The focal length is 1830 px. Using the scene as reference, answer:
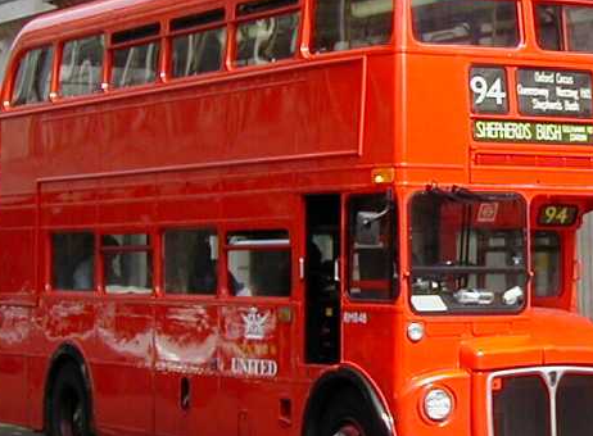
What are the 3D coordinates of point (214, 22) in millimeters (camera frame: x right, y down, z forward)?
(-671, -1613, 15053)

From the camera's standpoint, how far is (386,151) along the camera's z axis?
41.7 ft

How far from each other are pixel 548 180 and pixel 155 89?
4065mm

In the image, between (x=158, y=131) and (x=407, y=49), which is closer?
(x=407, y=49)

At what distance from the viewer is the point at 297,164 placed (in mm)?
13744

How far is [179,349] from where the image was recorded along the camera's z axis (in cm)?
1535

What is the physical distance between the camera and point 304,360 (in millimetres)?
13671

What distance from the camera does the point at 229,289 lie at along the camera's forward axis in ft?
48.3

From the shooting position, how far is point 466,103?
12894 millimetres

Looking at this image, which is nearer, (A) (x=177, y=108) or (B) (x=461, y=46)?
(B) (x=461, y=46)

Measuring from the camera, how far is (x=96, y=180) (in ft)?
54.7

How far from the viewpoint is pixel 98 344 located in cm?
1663

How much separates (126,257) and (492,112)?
4548mm

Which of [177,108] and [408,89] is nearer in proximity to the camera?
[408,89]

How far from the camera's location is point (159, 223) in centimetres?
1568

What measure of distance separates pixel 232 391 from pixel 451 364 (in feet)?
8.28

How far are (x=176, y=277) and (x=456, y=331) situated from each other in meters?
3.53

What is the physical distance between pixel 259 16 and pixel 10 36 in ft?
62.7

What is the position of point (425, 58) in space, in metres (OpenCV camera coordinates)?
(0.90, -1.11, 12.78)

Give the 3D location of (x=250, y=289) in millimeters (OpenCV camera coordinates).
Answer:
(-360, 562, 14432)

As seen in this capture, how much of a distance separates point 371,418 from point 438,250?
49.5 inches
